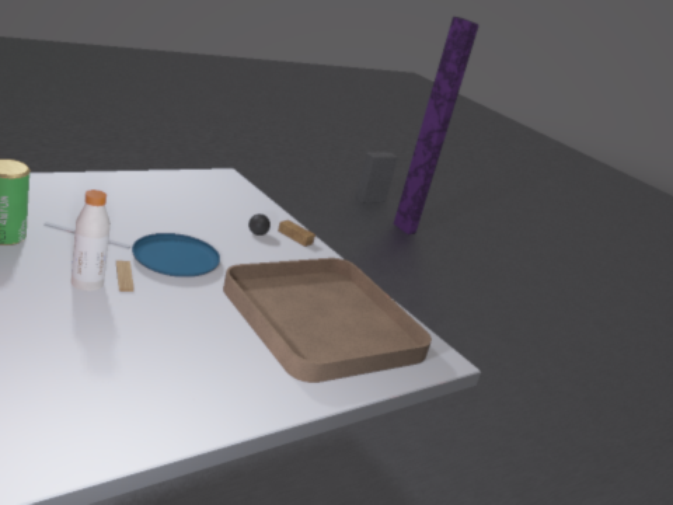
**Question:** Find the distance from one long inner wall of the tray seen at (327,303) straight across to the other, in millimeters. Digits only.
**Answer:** 242

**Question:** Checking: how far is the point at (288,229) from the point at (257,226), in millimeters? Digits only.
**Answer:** 71

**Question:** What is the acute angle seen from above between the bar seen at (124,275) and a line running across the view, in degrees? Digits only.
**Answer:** 72

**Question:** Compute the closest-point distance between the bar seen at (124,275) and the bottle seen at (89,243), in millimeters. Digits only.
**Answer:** 21

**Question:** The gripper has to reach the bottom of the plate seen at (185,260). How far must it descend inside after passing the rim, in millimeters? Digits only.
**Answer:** 11

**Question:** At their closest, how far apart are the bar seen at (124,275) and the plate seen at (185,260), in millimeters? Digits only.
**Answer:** 8

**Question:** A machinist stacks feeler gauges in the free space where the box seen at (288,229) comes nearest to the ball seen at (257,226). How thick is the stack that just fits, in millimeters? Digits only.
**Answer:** 28

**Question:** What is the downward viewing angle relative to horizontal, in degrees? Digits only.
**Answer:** 25

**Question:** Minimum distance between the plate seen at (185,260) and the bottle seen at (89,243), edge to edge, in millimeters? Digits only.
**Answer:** 70

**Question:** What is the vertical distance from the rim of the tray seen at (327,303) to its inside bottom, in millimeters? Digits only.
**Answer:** 28

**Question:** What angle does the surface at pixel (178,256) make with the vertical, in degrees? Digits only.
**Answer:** 90

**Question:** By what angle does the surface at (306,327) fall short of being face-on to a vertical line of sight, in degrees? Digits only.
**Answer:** 0

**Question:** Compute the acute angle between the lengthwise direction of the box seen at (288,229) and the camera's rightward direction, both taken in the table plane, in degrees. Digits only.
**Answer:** 39

